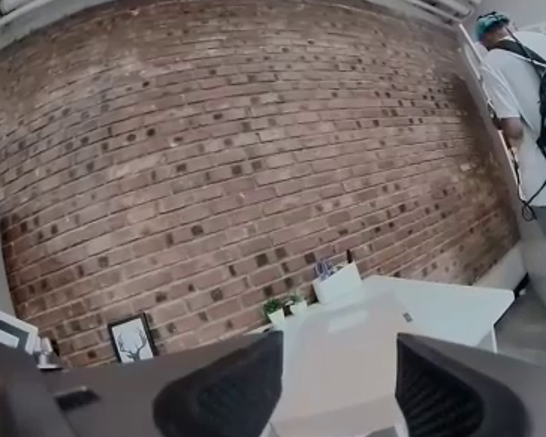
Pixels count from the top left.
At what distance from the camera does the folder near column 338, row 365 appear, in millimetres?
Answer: about 301 millimetres
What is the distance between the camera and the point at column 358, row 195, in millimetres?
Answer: about 968 millimetres
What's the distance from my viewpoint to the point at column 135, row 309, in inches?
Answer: about 30.3 inches
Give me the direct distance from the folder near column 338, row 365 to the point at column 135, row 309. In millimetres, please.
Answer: about 761 millimetres
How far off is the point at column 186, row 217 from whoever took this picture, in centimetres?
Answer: about 84.5 centimetres
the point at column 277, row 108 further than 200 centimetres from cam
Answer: nope
